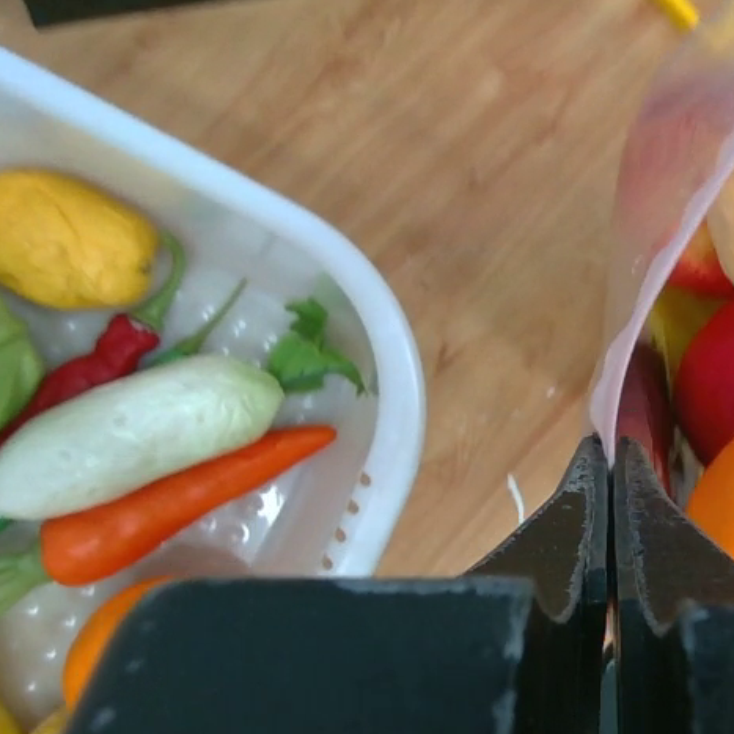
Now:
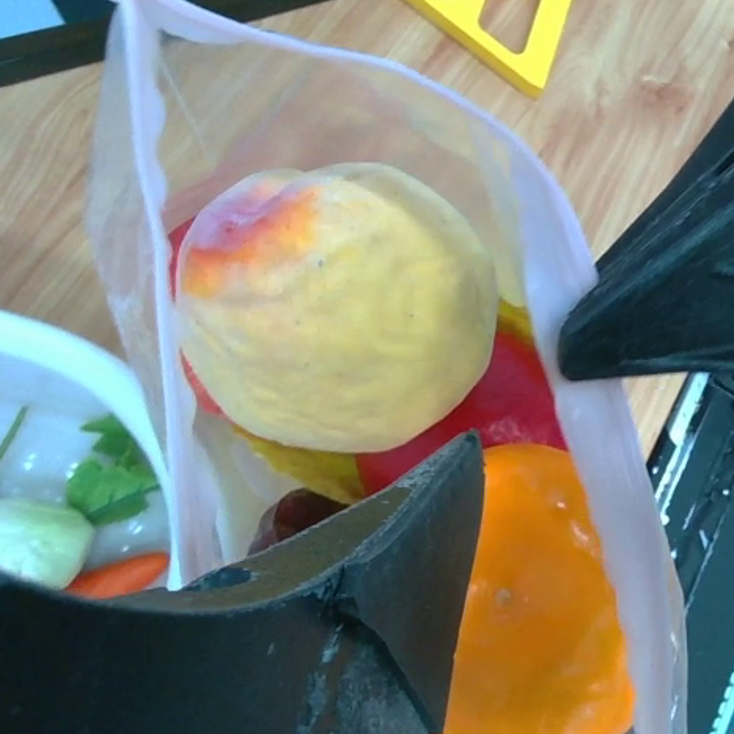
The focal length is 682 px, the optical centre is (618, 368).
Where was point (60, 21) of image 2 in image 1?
out of view
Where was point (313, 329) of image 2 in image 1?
moved
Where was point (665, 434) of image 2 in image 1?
out of view
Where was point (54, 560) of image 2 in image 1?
[255, 414]
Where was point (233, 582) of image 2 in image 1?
on the gripper
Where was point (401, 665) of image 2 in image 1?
on the gripper
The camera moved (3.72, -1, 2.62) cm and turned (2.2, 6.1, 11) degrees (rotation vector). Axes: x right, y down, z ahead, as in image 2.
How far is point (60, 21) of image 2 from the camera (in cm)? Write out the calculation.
In image 1: out of view, so can't triangulate
Depth ≈ 33.2 cm
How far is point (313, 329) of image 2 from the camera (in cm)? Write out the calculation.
In image 1: it moved, so can't triangulate
Depth ≈ 13.8 cm
